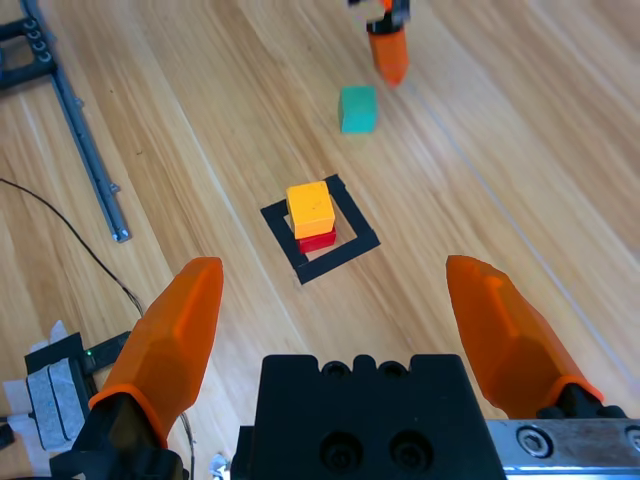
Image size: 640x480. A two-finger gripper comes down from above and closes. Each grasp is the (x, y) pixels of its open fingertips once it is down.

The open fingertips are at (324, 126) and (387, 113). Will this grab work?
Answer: Yes

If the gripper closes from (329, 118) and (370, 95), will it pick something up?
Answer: Yes

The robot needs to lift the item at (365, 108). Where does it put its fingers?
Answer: [[330, 115], [380, 115]]

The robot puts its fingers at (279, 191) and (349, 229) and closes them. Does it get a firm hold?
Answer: Yes

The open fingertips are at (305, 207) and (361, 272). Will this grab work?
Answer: No

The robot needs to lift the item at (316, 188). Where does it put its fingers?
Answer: [[280, 222], [338, 210]]

